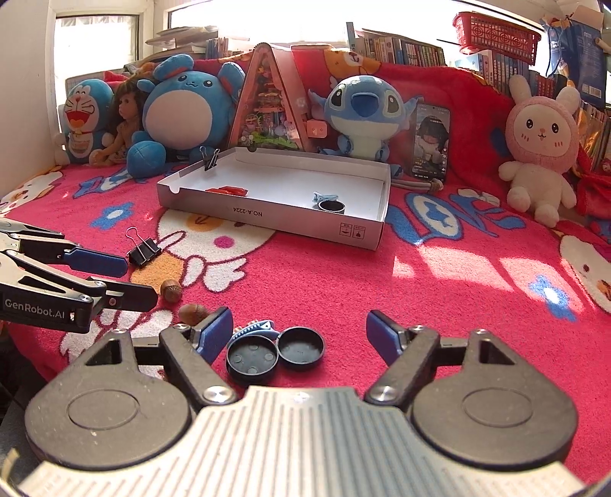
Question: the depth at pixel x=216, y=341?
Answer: 0.105 m

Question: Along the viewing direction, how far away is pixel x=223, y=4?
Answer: 0.675 m

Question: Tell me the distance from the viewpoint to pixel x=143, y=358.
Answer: 0.077 m

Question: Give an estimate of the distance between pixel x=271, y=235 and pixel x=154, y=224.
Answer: 0.155 m

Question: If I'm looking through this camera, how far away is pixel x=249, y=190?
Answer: 0.417 m

